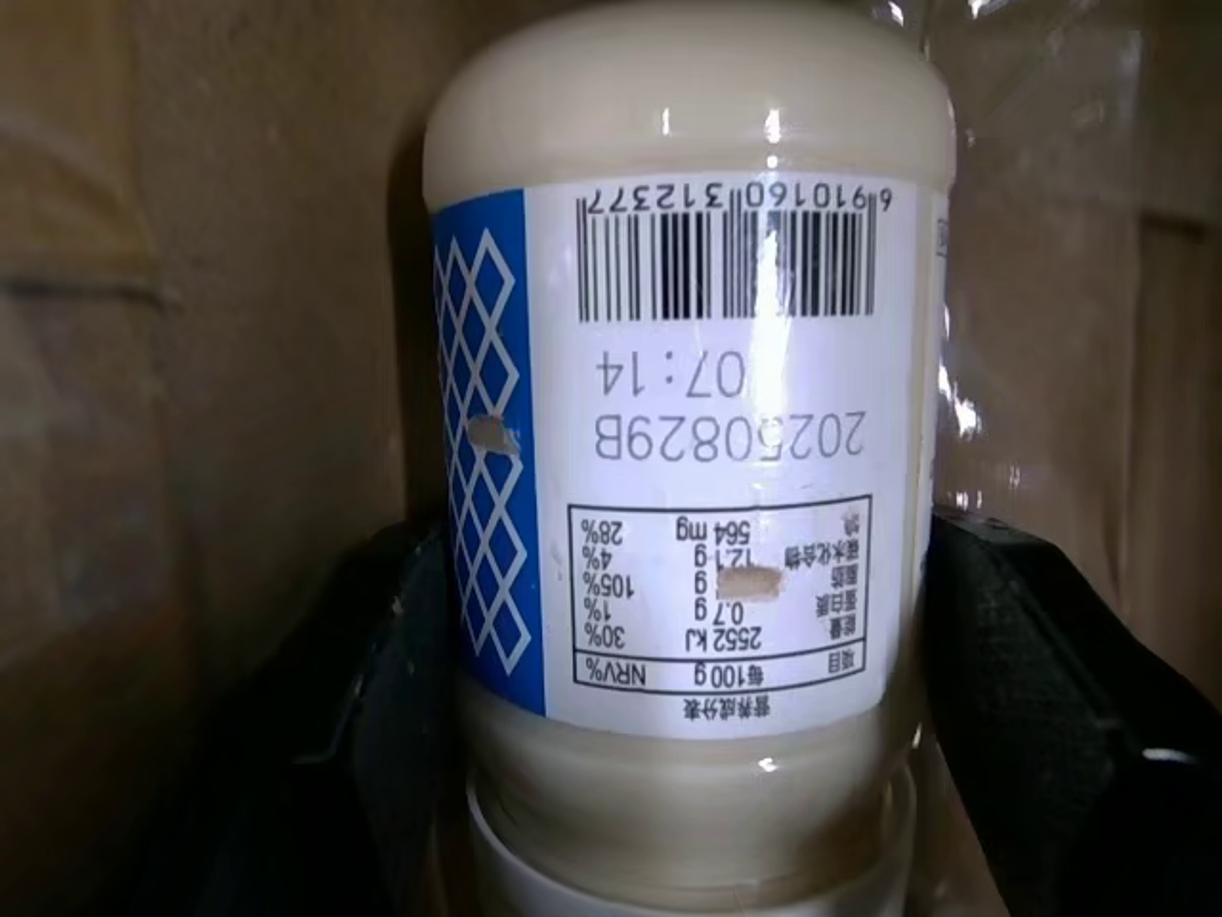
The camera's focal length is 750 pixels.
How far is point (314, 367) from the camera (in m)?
0.086
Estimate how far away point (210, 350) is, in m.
0.078
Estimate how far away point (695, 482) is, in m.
0.067
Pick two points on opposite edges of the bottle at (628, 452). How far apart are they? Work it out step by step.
True span: about 5.0 cm
Edges: (448, 457), (931, 446)
Apparent span = sqrt((931 - 448)^2 + (457 - 446)^2) = 483 px
